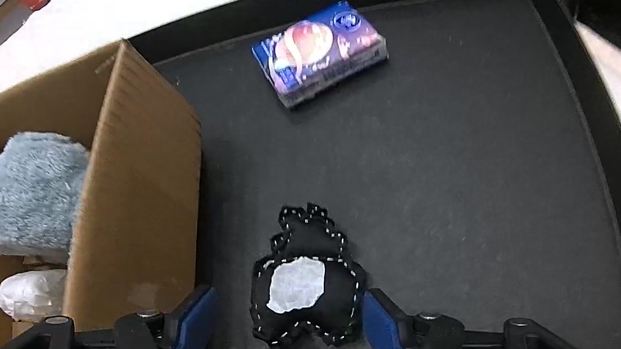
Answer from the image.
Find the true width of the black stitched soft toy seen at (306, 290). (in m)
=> It measures about 0.051 m.
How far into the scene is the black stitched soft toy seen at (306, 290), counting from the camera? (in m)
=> Close to 0.178 m.
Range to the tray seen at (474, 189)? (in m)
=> About 0.192 m from the camera.
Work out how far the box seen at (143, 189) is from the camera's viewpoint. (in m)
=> It's roughly 0.172 m from the lens.
